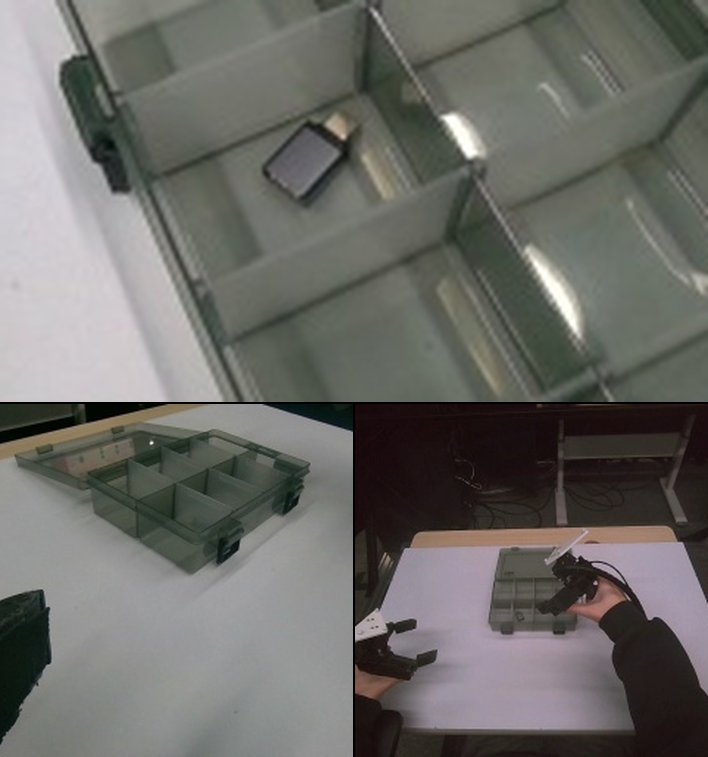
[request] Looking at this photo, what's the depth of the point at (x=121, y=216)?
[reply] ~8.9 in
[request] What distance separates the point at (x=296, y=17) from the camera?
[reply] ~9.7 in
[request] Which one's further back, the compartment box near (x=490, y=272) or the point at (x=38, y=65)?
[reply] The point at (x=38, y=65)
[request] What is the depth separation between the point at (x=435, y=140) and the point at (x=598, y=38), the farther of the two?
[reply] ~1.8 in
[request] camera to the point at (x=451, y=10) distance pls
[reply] ~8.8 in
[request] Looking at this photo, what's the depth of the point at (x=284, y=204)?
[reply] ~8.9 in
